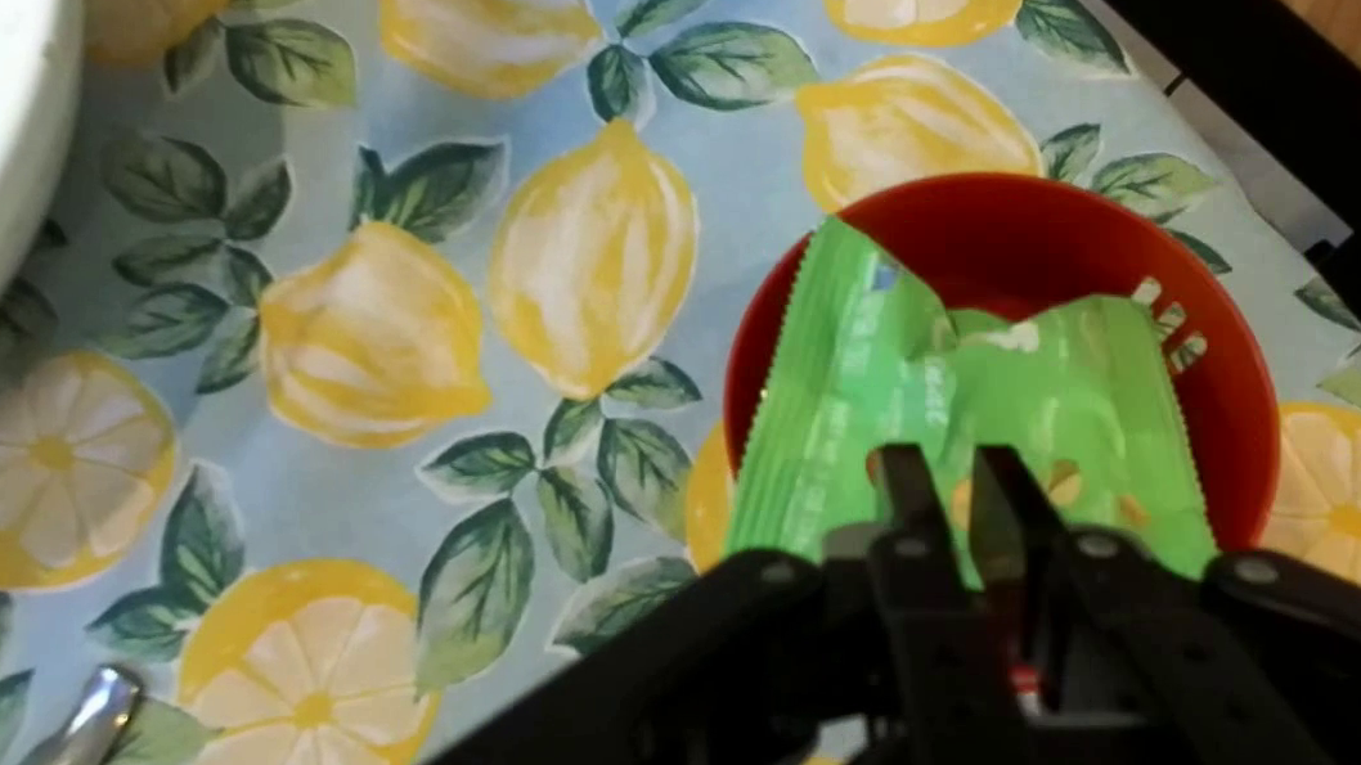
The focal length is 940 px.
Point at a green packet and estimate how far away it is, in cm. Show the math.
Pixel: (892, 369)
Edge pixels: (767, 381), (1188, 447)
Size in pixels = √((1188 − 767)² + (447 − 381)²) = 426 px
Physical size ≈ 9.0 cm
Depth = focal length × physical size ÷ size in pixels = 940 × 9.0 ÷ 426 = 19.9 cm
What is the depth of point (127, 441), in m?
0.293
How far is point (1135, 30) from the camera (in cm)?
35.1
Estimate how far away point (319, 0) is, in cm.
34.5
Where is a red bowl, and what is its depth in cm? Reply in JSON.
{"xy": [1074, 247], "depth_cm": 24.0}
